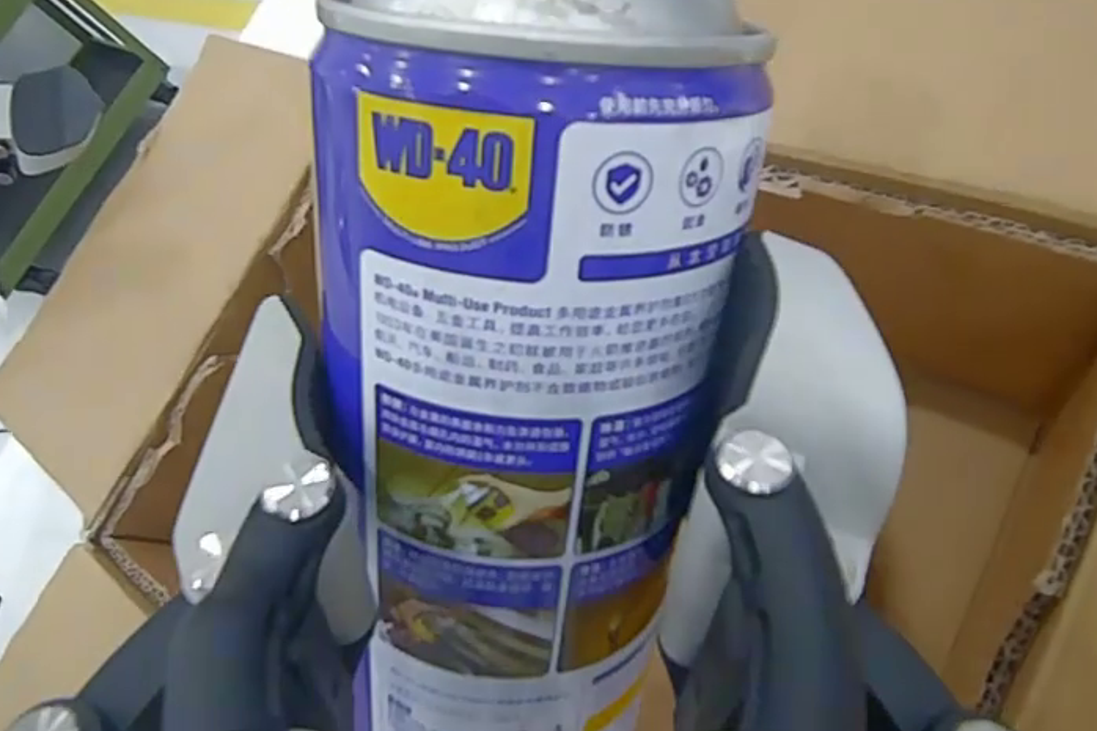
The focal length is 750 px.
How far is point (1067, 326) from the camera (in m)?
0.23
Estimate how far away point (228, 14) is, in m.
1.79
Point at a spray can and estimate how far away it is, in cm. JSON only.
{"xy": [542, 241], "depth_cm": 8.3}
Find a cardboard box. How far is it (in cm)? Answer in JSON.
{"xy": [1022, 21], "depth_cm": 20.2}
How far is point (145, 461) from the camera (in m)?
0.31
